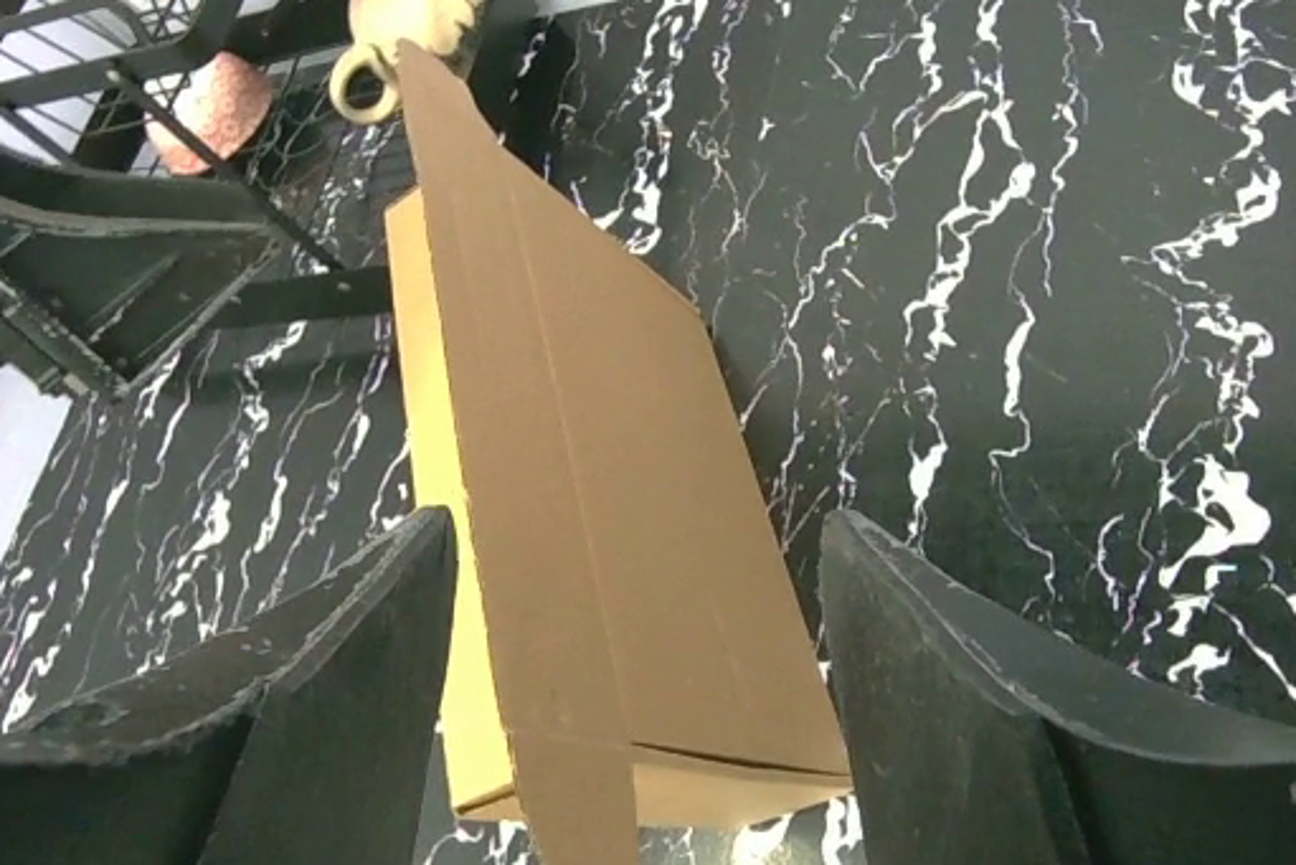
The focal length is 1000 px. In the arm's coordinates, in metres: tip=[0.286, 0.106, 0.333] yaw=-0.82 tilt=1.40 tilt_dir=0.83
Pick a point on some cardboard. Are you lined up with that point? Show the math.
Cardboard: at (632, 681)
Spot straight below the gripper: (1008, 790)
Offset right in the image ≈ -0.077 m
Offset up in the image ≈ 0.017 m
Image right, in the arm's axes = (cos(yaw), sin(yaw)) = (cos(-0.82), sin(-0.82)) = (0.682, -0.731)
Image up, in the arm's axes = (-sin(yaw), cos(yaw)) = (0.731, 0.682)
Move = offset right × image right + offset up × image up = -0.077 × (0.682, -0.731) + 0.017 × (0.731, 0.682) = (-0.040, 0.068) m
New position = tip + move = (0.286, 0.106) + (-0.040, 0.068) = (0.246, 0.174) m
Length of the move = √((-0.040)² + 0.068²) = 0.079 m
Lined up (within 0.02 m)? 0.079 ≥ 0.02, so no
